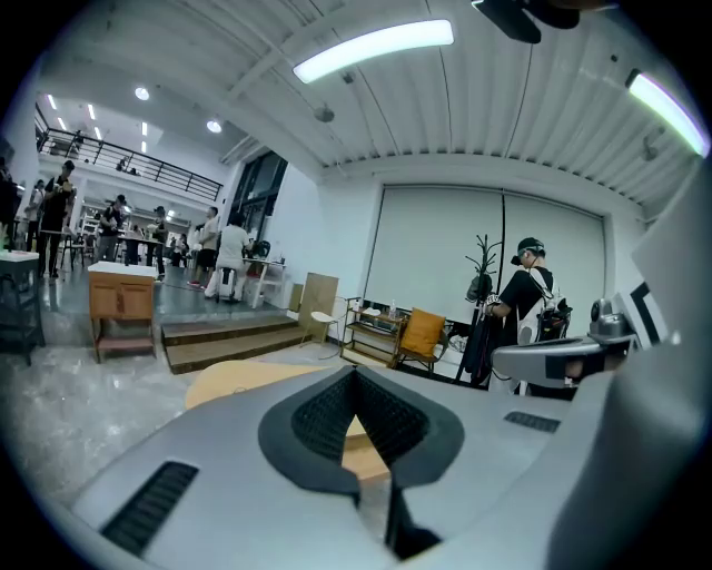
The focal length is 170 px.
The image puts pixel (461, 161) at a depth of 1.6 metres.
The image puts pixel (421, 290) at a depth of 2.1 metres.
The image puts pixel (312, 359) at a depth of 1.9 metres.
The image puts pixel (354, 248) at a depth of 2.4 metres.
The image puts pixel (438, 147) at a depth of 1.7 metres.
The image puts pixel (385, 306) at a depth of 2.3 metres.
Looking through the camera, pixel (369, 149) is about 2.1 metres away.
